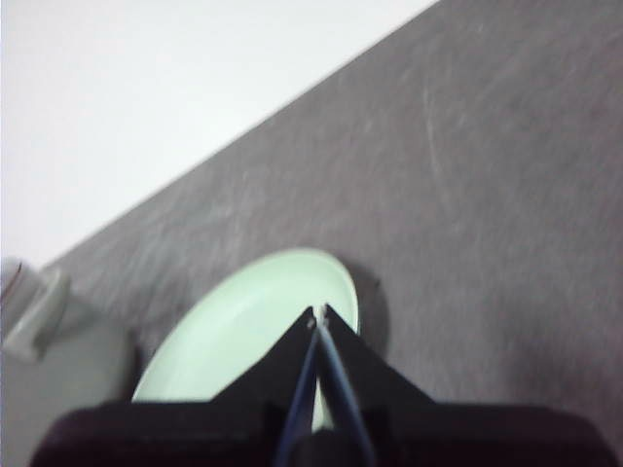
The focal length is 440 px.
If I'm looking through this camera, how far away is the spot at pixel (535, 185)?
0.290 m
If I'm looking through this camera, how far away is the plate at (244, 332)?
0.355 m
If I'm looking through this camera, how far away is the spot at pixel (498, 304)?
0.244 m
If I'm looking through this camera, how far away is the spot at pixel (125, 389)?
0.369 m
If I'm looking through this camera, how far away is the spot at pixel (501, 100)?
0.383 m
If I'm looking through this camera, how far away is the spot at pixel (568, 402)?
0.191 m
